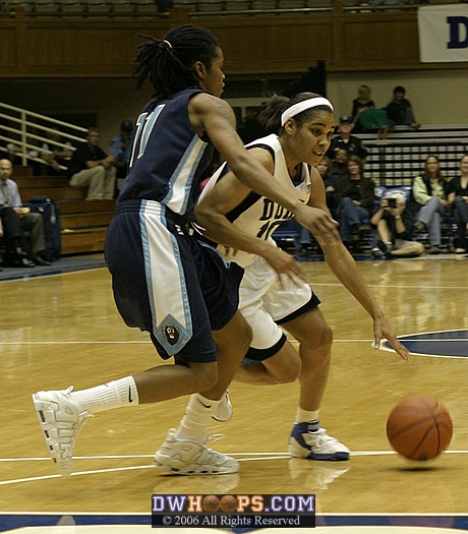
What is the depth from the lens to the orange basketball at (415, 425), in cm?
448.4
